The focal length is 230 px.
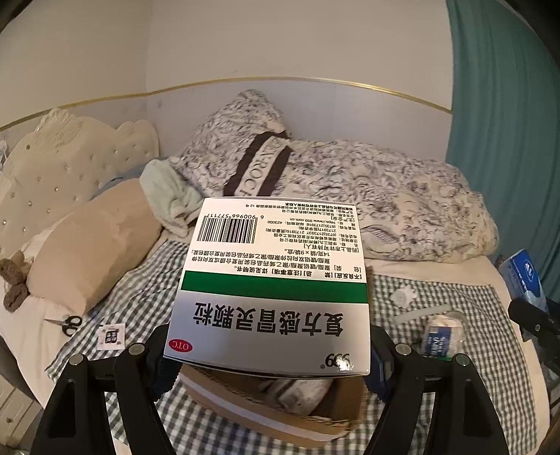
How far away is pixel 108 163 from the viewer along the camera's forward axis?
1.058 metres

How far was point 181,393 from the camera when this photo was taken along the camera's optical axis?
0.894ft

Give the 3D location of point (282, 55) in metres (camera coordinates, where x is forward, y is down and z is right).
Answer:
(1.065, -1.011, 0.031)

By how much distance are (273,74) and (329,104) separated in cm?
37.6

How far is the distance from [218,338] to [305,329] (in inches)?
1.18

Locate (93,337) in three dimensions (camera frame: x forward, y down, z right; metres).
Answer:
(0.310, 0.218, -0.381)

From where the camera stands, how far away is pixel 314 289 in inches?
3.18

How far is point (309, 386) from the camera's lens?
26.1cm

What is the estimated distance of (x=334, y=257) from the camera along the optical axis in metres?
0.089

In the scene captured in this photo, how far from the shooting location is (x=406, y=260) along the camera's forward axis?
62.7 cm

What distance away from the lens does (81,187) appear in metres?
0.888

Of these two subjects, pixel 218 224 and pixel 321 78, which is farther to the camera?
pixel 321 78

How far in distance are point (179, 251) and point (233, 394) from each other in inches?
20.40

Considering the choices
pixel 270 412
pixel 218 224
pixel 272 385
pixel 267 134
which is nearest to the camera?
pixel 218 224

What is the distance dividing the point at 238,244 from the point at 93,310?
1.729 feet

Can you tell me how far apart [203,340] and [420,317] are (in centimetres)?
55.1

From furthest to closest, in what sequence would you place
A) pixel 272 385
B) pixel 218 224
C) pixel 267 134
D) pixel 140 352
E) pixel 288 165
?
pixel 267 134, pixel 288 165, pixel 272 385, pixel 218 224, pixel 140 352

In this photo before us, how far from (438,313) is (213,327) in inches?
23.29

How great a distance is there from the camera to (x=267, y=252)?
89mm

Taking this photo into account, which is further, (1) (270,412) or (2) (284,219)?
(1) (270,412)

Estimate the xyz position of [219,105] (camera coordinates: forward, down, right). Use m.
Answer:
(1.287, -0.794, -0.374)

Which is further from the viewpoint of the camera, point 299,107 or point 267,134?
point 299,107

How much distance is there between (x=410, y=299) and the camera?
1.557 feet
